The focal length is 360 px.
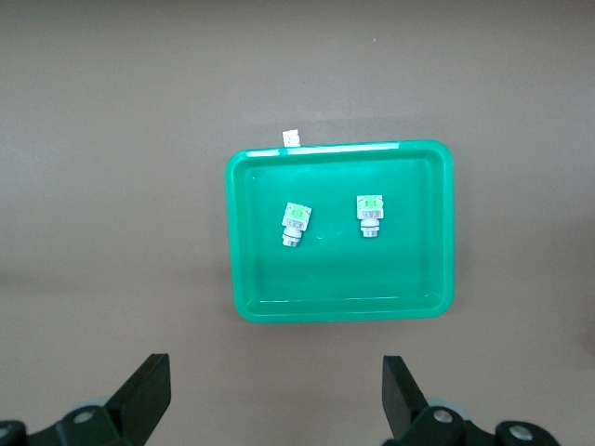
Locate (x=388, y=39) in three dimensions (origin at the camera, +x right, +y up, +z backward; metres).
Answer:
(0.127, 0.272, -0.518)

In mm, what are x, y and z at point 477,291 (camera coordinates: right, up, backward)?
(277, -101, -560)

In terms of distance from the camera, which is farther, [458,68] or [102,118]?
[102,118]

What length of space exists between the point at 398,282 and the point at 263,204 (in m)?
0.24

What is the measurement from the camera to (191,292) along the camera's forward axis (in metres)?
0.58

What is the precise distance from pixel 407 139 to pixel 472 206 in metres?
0.14

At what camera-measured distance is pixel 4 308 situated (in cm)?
60.5

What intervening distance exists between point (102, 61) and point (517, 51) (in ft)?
2.01

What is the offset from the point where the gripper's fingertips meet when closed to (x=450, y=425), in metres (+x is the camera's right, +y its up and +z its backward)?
(0.052, 0.007, 0.064)

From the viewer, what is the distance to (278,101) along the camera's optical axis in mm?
537

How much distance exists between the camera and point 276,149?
526 millimetres

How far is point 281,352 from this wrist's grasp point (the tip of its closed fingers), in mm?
450

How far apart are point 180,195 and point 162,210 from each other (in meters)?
0.04

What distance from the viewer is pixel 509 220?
0.54 meters

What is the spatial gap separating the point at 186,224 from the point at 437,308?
405 millimetres

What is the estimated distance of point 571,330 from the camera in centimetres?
56.1

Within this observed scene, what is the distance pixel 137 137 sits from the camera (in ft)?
1.82

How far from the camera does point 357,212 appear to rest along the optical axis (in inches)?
20.93

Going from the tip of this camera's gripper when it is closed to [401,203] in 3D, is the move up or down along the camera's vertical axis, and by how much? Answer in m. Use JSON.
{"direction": "up", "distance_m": 0.099}

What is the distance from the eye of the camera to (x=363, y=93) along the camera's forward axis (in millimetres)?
530

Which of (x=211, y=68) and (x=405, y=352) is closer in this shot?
(x=211, y=68)

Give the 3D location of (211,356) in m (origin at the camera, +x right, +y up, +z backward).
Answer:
(-0.148, -0.215, -0.597)

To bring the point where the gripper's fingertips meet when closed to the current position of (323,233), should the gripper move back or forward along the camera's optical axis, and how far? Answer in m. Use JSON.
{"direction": "forward", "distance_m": 0.394}

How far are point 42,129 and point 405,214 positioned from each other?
1.907 ft
